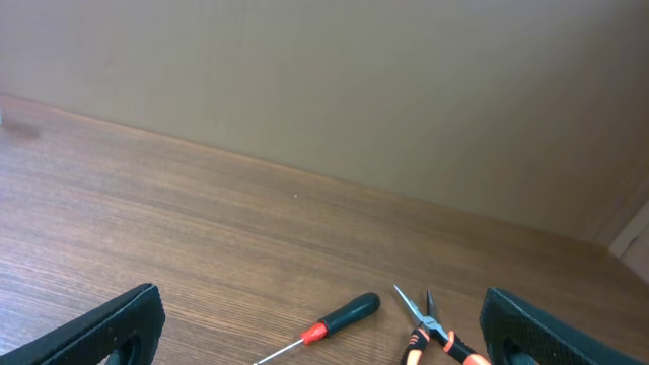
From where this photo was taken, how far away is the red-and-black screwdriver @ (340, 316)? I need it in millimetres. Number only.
316
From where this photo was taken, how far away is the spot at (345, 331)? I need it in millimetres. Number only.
322
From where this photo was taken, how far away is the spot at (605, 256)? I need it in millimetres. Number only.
622
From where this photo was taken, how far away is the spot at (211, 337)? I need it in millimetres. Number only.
282
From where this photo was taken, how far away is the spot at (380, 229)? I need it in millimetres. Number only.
514
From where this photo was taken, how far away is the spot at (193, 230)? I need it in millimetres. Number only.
404
